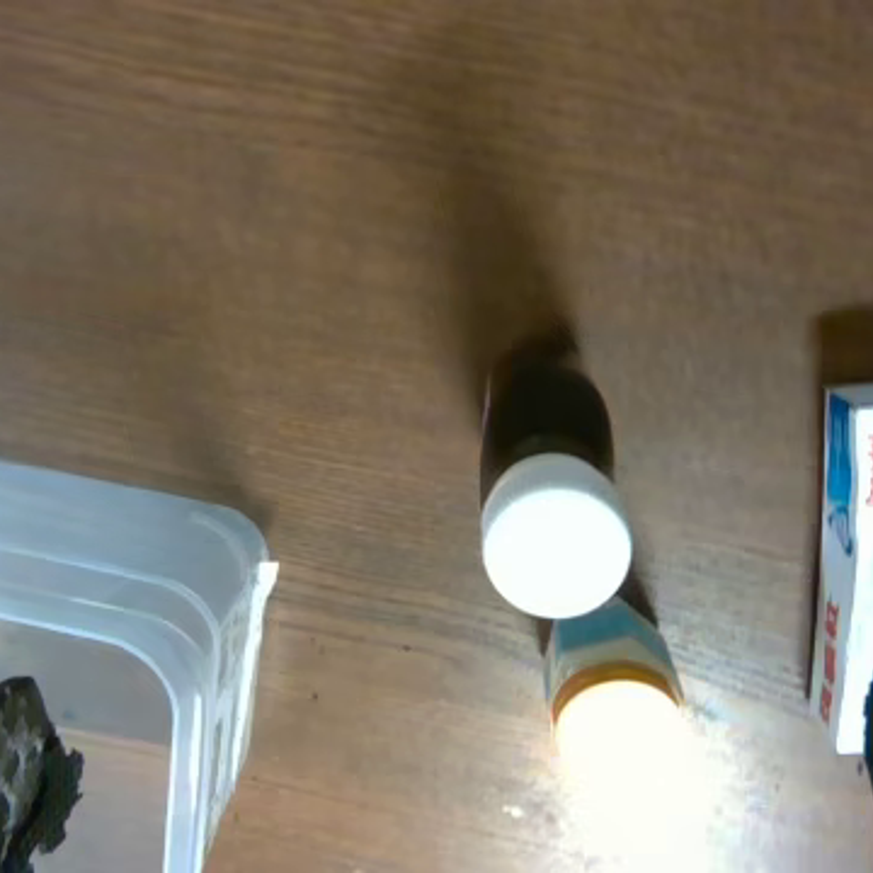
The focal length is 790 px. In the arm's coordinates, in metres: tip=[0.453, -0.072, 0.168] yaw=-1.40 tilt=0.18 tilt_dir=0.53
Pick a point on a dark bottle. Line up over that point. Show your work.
Dark bottle: at (556, 522)
Spot straight below the gripper: (463, 400)
Gap right in the image ≈ 0.022 m
Gap up in the image ≈ 0.001 m
Image right, in the arm's axes = (cos(yaw), sin(yaw)) = (cos(-1.40), sin(-1.40)) = (0.170, -0.985)
Image up, in the arm's axes = (-sin(yaw), cos(yaw)) = (0.985, 0.170)
Move = gap right · image right + gap up · image up = 0.022 · (0.170, -0.985) + 0.001 · (0.985, 0.170) = (0.005, -0.021) m
Target = tip + move = (0.453, -0.072) + (0.005, -0.021) = (0.458, -0.093) m
Length of the move = √(0.005² + (-0.021)²) = 0.022 m
Lined up to begin with (within 0.02 m)? 0.022 ≥ 0.02, so no
